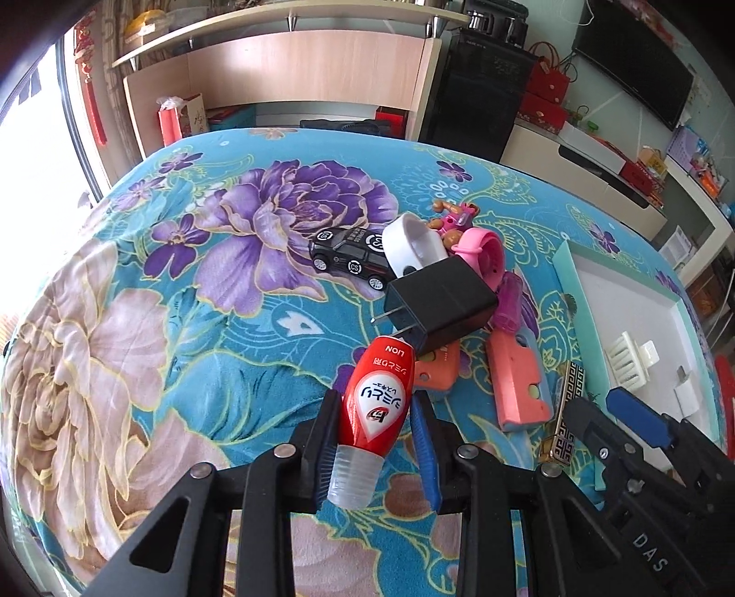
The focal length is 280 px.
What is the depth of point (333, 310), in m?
0.184
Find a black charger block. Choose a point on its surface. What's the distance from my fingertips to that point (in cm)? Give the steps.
Where the fingertips would meet: pixel (372, 397), depth: about 13.1 cm
Black charger block: pixel (441, 301), depth: about 14.3 cm
Ahead = object depth - fingertip depth = 14.3 - 13.1 = 1.2 cm
Right of the fingertips: about 3.6 cm
Down from the fingertips: about -4.6 cm
Distance = sqrt(ahead^2 + right^2 + down^2) = sqrt(1.2^2 + 3.6^2 + (-4.6)^2) = 6.0 cm
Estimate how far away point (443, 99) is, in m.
0.855
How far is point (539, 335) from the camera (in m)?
0.199
